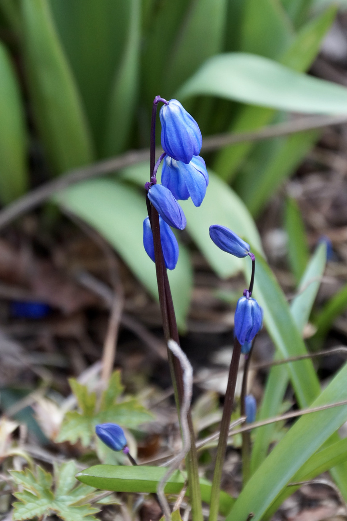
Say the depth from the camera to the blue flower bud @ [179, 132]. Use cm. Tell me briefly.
Roughly 15.6 cm from the viewpoint.
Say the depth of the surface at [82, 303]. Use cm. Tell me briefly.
Roughly 31.7 cm from the viewpoint.
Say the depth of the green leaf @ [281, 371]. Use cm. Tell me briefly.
Roughly 22.5 cm from the viewpoint.
